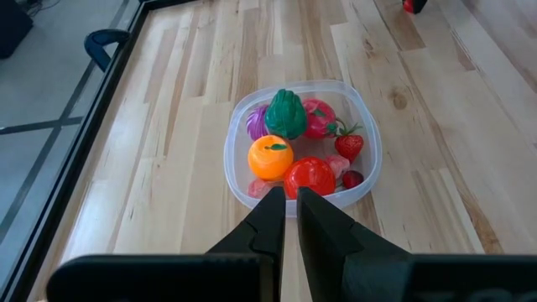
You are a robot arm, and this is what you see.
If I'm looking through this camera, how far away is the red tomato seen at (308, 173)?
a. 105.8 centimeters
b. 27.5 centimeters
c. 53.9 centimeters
b
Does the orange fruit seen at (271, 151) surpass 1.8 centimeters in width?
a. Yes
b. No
a
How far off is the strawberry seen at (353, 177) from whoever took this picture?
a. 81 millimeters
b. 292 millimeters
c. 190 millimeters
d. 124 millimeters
b
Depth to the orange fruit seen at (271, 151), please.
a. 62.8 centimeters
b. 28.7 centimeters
b
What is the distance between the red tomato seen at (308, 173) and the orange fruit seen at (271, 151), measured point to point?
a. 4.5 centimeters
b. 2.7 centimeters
a
